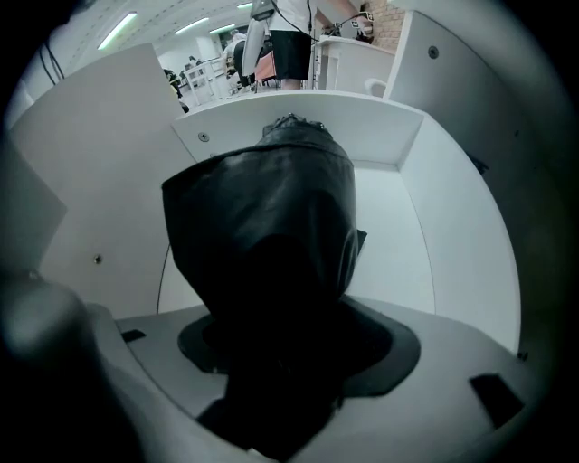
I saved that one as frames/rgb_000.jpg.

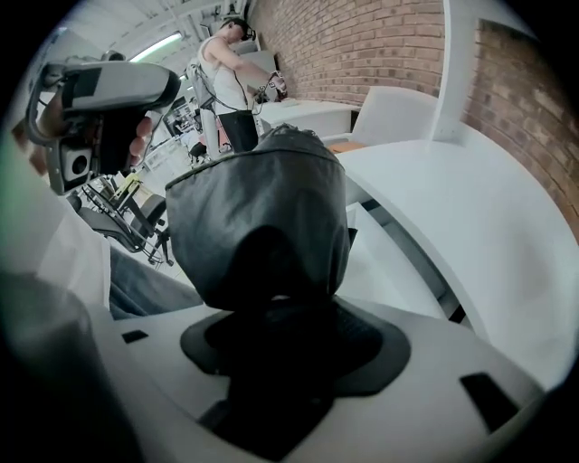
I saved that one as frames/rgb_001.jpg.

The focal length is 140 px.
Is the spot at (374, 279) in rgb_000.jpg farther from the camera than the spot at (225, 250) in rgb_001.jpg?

Yes.

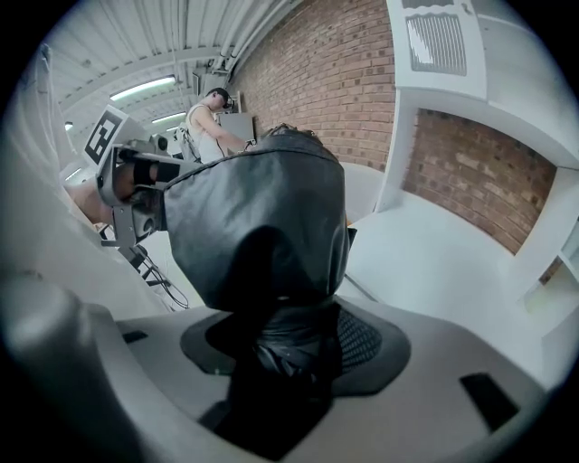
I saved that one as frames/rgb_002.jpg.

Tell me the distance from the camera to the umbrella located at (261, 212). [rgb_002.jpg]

7 centimeters.

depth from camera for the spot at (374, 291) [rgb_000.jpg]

11 centimeters.

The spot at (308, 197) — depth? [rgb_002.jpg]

8 centimeters.

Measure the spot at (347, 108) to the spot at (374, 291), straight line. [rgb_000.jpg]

18 centimeters.

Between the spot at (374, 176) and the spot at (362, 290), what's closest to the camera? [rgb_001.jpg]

The spot at (374, 176).

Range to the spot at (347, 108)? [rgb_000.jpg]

10 centimeters.

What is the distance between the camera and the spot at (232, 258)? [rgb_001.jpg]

7 centimeters.

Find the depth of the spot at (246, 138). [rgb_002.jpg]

185 centimeters.

